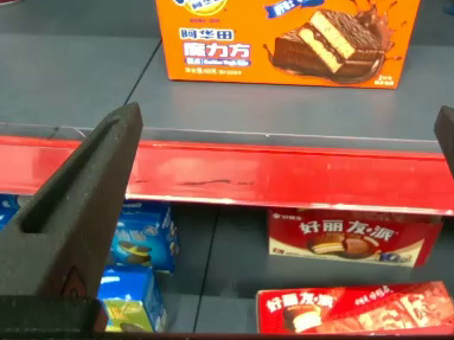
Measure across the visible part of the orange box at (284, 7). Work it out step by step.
Physical size ≈ 17.0 cm
Edges: (156, 5), (416, 11)
Apparent size = √((416 − 156)² + (11 − 5)²) = 260 px
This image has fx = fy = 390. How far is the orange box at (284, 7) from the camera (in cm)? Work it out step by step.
Distance from the camera = focal length × physical size ÷ apparent size = 390 × 17.0 ÷ 260 = 25.5 cm
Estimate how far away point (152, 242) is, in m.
0.57
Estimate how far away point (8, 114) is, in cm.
26.8
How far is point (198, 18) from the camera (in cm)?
26.3
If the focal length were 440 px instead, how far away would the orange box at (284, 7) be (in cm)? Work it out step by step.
Distance from the camera = focal length × physical size ÷ apparent size = 440 × 17.0 ÷ 260 = 28.8 cm
